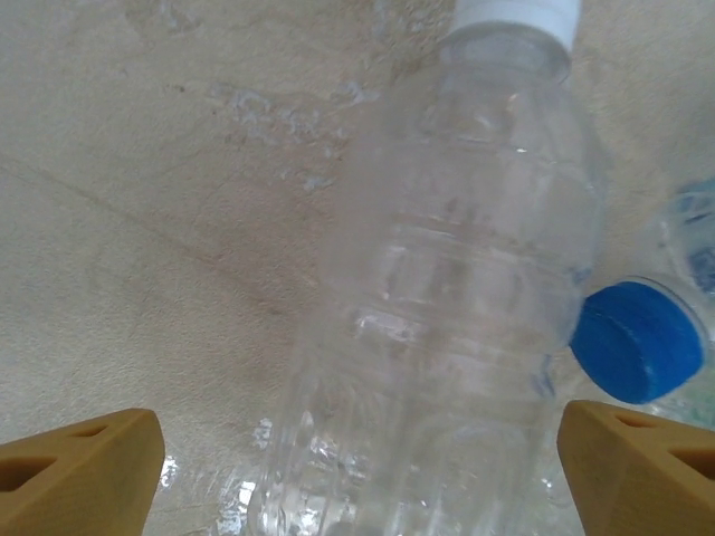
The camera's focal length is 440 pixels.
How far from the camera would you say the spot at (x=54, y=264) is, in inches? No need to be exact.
Around 5 inches
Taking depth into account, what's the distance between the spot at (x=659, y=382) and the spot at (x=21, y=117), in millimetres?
Around 187 millimetres
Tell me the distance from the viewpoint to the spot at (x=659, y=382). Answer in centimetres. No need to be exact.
Around 11 centimetres
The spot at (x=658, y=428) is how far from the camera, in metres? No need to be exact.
Around 0.07 metres
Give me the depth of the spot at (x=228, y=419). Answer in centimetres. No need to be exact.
Around 13 centimetres
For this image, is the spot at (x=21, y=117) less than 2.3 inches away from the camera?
No
